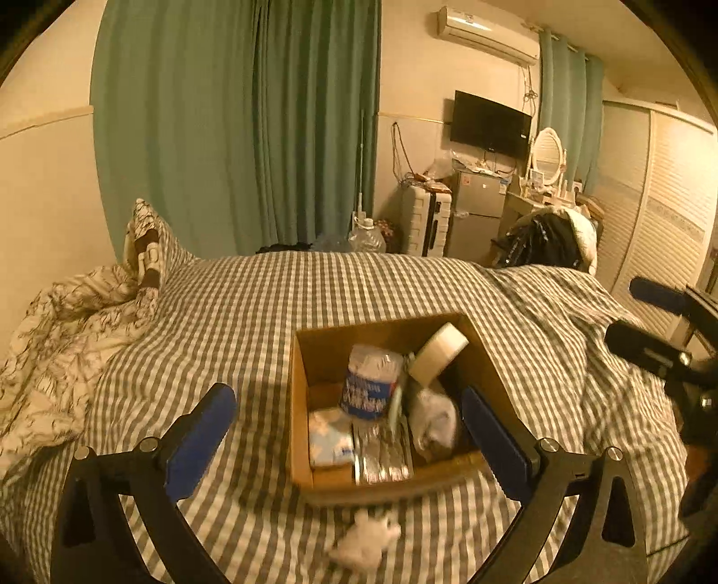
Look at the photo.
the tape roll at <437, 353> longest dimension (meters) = 0.08
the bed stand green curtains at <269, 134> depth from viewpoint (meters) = 1.74
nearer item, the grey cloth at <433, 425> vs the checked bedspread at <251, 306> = grey cloth
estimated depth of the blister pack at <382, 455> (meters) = 0.29
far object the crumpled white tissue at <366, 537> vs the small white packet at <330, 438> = small white packet
